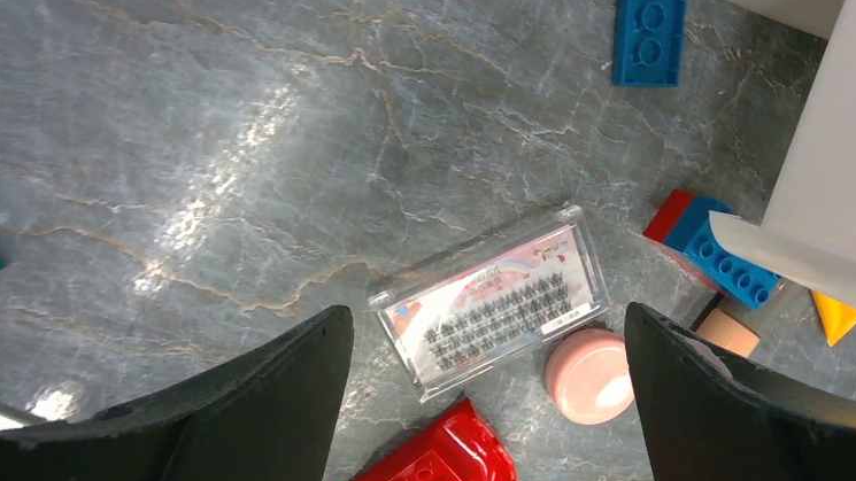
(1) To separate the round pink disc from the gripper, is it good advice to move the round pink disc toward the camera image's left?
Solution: no
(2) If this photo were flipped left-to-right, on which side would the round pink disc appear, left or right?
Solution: left
